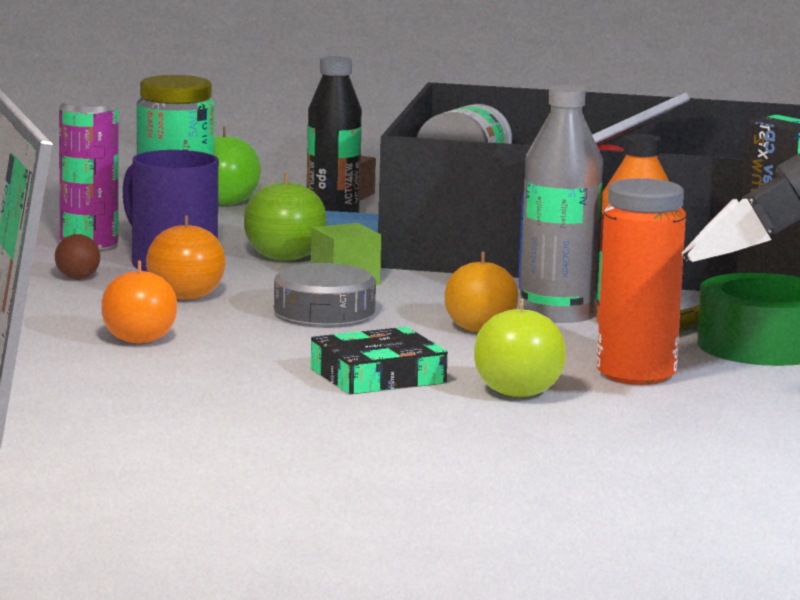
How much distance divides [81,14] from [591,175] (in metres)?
1.551

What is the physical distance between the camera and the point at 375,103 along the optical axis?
320.1cm

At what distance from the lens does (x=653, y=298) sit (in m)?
2.148

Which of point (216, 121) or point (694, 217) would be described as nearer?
point (694, 217)

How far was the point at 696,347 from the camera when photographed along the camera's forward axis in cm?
227.7

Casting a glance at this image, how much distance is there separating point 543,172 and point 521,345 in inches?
9.92

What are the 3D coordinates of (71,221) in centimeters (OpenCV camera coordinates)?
(-29.5, -7.1, 250.6)

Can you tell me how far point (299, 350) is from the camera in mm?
2237

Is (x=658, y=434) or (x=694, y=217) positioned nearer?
(x=658, y=434)

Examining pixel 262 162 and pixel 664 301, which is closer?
pixel 664 301

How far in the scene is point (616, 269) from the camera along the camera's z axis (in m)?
2.150

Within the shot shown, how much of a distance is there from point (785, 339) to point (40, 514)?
2.205 feet

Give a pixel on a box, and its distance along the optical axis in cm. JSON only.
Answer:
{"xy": [378, 360], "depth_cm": 212.9}

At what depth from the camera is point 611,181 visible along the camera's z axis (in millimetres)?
2309

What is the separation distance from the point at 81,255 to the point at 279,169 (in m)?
0.491

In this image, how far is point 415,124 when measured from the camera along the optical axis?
8.592ft

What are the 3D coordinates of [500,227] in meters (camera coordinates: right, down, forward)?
(0.089, -0.064, 2.463)

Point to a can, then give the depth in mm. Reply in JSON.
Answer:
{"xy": [89, 169], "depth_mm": 2490}

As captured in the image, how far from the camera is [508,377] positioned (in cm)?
210.5
